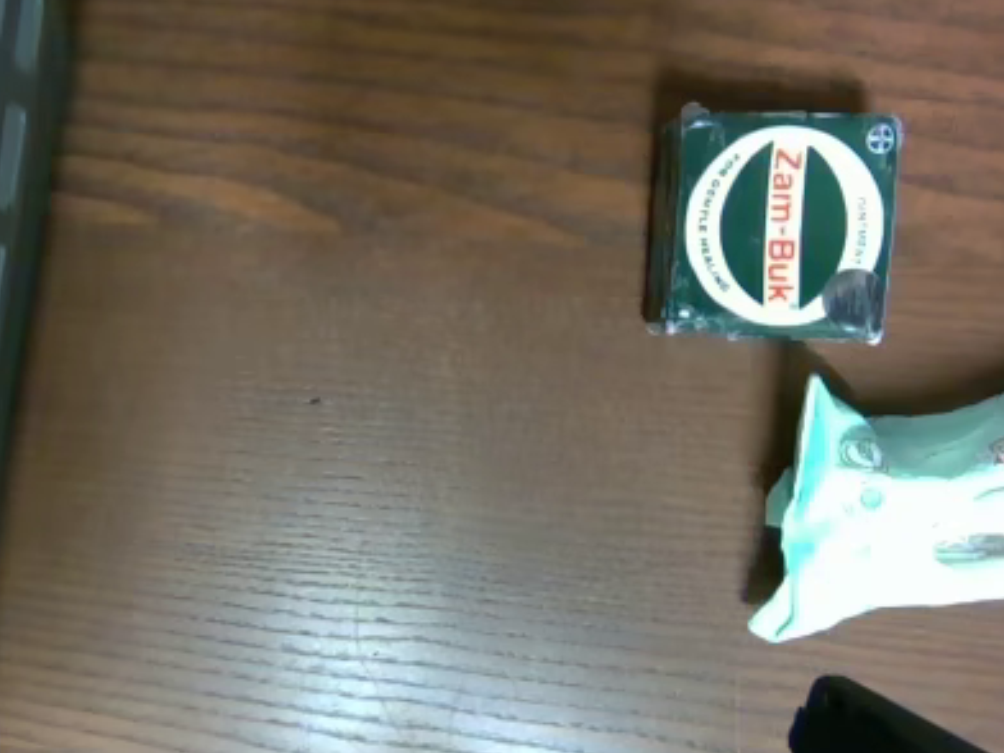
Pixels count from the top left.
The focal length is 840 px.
To get the green Zam-Buk tin at (774, 201) onto the packet at (1002, 498), is the required image direction down or up?
Answer: down
The green Zam-Buk tin at (774, 201) narrower than 3 centimeters?
Answer: no
If the green Zam-Buk tin at (774, 201) stays put, which way does the packet at (1002, 498) go to reach it, right or left?
Answer: left
